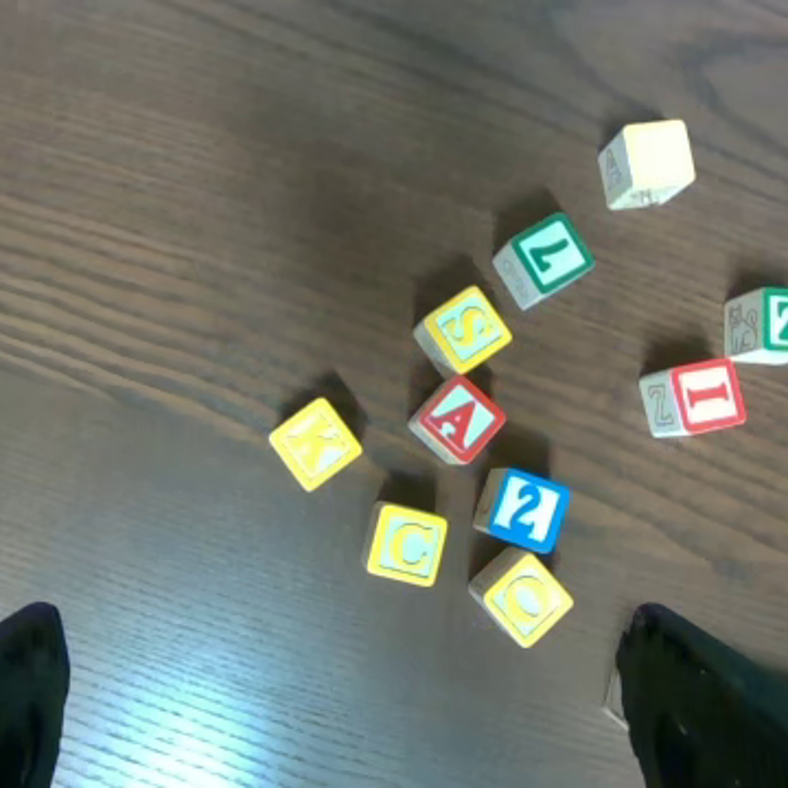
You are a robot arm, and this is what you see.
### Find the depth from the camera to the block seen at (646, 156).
Roughly 32.6 cm from the viewpoint.

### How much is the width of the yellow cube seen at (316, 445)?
Something like 2.9 cm.

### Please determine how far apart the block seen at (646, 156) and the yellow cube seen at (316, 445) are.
Looks like 20.2 cm.

